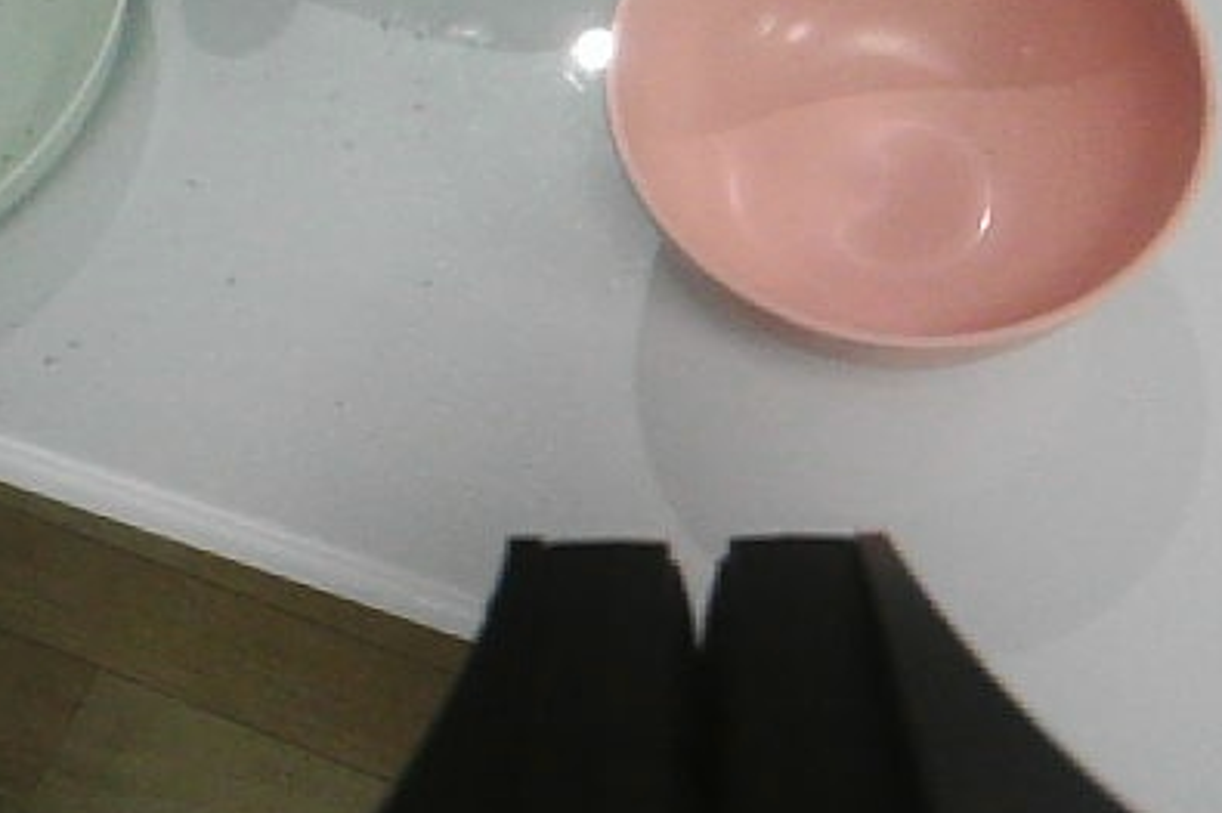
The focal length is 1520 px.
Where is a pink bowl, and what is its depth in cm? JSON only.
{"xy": [911, 91], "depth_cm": 39.1}
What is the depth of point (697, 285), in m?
0.381
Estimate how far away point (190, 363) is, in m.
0.370
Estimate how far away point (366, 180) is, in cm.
39.3
